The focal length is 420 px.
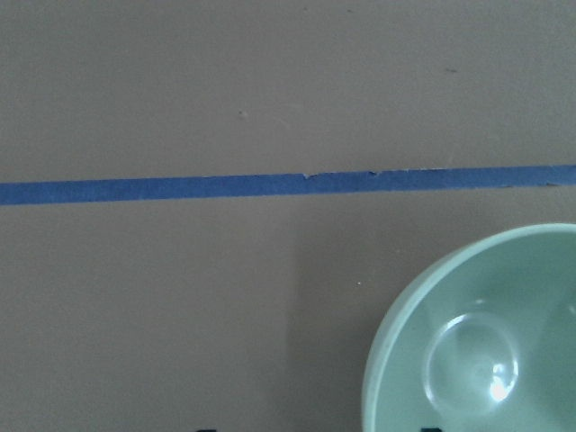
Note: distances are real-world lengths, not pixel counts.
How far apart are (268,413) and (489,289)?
113 millimetres

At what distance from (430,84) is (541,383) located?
0.479ft

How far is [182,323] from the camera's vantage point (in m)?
0.190

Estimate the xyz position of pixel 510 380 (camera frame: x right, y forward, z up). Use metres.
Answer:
(0.099, 0.186, -0.072)

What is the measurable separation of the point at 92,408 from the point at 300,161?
146 millimetres

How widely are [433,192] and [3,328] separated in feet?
0.676

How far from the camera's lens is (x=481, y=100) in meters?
0.203

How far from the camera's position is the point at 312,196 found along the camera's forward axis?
0.196m

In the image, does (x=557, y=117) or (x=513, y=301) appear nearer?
(x=513, y=301)

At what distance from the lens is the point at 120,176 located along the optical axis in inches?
7.49

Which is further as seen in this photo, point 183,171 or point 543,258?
point 183,171

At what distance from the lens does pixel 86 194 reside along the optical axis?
189mm

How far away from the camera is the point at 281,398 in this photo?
0.193 m

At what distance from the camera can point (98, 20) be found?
19.2 cm

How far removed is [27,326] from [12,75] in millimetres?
113

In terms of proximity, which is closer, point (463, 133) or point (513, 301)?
point (513, 301)

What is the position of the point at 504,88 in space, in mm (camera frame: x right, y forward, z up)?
(105, 204, 63)

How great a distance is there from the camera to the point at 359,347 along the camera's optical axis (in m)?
0.196

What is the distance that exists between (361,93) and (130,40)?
4.33 inches

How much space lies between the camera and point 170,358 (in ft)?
0.622

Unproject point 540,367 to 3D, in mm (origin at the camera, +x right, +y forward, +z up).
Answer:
(112, 185, -66)
